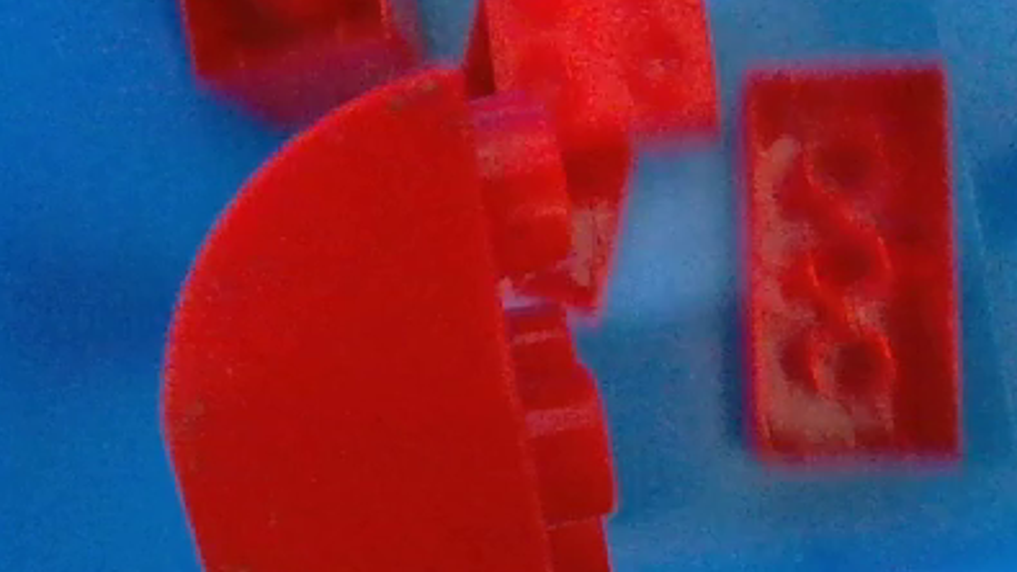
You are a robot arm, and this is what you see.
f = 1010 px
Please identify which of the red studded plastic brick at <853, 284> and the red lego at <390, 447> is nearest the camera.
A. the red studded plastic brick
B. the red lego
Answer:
B.
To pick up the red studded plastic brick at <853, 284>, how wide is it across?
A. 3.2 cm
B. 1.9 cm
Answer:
A.
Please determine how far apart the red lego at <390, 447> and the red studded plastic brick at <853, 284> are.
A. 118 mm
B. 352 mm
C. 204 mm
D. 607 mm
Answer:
A.
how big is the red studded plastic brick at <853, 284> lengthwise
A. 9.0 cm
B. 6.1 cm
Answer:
B.
